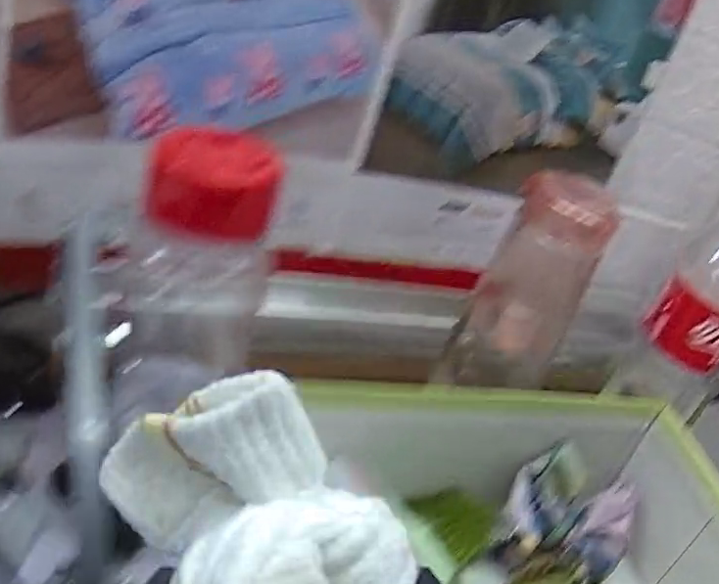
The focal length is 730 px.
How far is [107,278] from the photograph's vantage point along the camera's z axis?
0.297 m

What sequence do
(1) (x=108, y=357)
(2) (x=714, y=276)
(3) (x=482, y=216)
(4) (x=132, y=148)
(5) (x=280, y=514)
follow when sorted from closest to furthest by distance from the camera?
(5) (x=280, y=514), (1) (x=108, y=357), (4) (x=132, y=148), (2) (x=714, y=276), (3) (x=482, y=216)

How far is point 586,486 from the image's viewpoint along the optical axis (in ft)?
1.408

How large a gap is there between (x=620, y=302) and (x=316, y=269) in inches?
11.23

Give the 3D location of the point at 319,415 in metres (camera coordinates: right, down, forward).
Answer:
(-0.019, 0.059, 0.346)

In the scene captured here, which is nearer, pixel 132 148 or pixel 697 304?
pixel 132 148

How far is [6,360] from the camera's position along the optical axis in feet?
1.212

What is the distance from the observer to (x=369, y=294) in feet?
1.332

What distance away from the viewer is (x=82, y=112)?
0.341 m

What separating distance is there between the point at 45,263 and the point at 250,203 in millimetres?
198

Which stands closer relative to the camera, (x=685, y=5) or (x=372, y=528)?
(x=372, y=528)

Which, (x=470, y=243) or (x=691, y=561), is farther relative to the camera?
(x=470, y=243)

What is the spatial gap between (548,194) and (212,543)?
0.887 ft

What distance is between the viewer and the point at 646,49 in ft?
1.455

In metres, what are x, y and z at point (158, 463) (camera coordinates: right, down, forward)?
(-0.042, 0.035, 0.145)

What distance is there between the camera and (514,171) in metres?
0.471

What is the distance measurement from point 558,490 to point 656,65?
0.948 feet

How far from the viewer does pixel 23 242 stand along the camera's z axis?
366mm

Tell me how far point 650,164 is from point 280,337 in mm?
318

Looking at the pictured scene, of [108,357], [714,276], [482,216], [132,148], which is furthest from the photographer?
[482,216]

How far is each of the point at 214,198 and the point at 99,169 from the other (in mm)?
127

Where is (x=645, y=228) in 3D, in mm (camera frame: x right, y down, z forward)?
(230, -57, 559)

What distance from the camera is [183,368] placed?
12.52 inches
